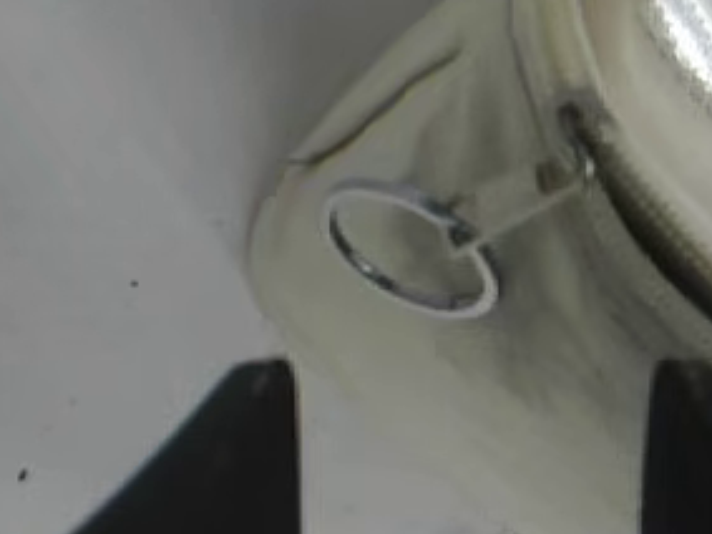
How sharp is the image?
Somewhat blurry and low-resolution.

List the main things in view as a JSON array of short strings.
["pale fabric item", "metal ring", "small pull tab", "dark gripper fingers", "light surface", "small dark specks"]

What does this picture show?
A close-up of a pale fabric item with a metal ring hanging from a small tab, lying on a light surface between two dark gripper fingers.

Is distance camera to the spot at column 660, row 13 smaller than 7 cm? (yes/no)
no

